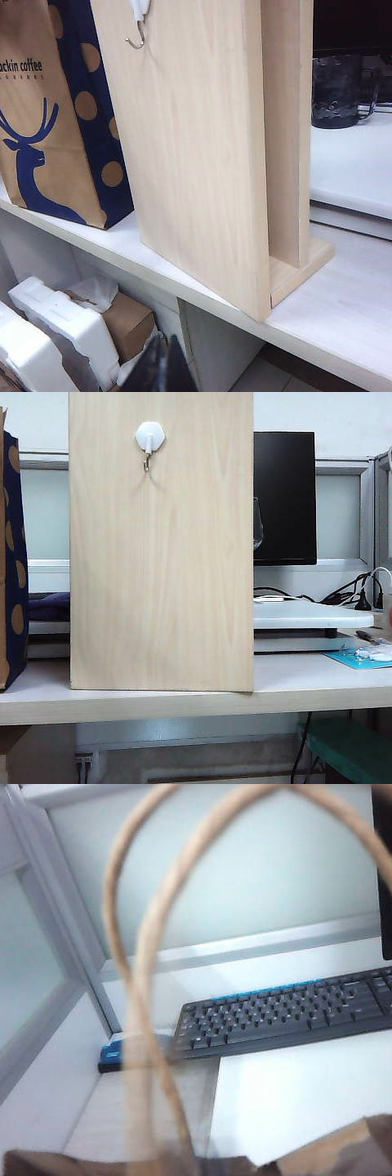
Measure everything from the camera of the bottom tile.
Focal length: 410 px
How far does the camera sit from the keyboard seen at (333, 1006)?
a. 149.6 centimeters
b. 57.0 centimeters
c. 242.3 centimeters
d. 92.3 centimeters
b
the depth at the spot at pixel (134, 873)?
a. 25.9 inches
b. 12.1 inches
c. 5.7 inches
a
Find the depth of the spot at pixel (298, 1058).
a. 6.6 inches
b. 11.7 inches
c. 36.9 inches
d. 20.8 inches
d
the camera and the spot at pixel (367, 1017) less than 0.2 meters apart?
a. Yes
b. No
b
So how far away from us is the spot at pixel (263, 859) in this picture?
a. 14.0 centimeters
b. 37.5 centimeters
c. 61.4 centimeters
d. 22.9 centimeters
c
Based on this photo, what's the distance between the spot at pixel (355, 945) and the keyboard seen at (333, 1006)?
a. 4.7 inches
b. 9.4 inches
a
